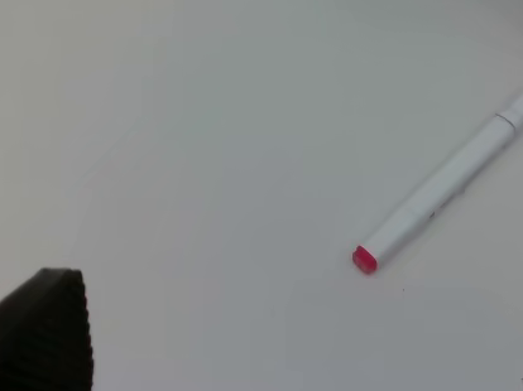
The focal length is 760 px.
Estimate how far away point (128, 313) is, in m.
0.357
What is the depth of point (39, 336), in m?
0.102
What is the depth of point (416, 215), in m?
0.371
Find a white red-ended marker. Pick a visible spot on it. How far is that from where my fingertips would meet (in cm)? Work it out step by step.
Where the fingertips would meet: pixel (331, 288), depth ≈ 12.4 cm
White red-ended marker: pixel (452, 177), depth ≈ 38.3 cm
Ahead = object depth − fingertip depth = 38.3 − 12.4 = 25.9 cm
Right of the fingertips ≈ 6.8 cm
Down from the fingertips ≈ 0.8 cm
Distance = √(ahead² + right² + down²) = √(25.9² + 6.8² + 0.8²) = 26.8 cm
